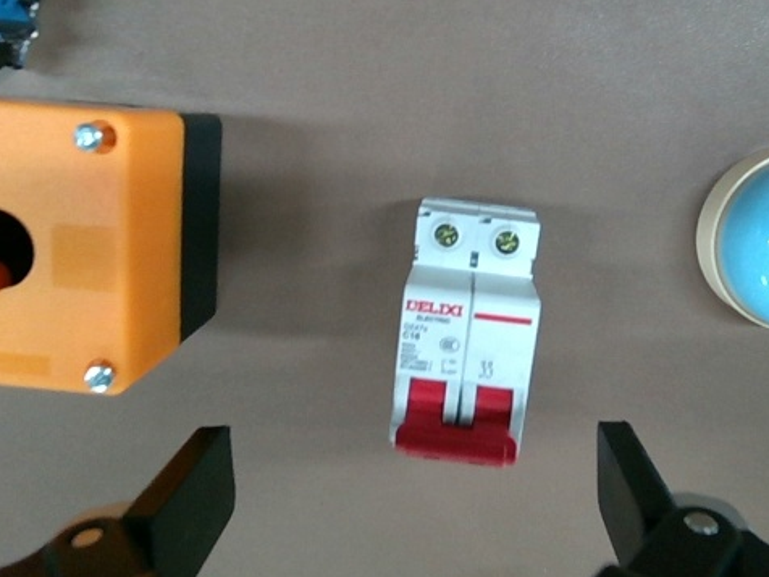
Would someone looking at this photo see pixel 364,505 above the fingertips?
no
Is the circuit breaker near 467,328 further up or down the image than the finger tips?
up
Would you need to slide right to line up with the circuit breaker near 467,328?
yes
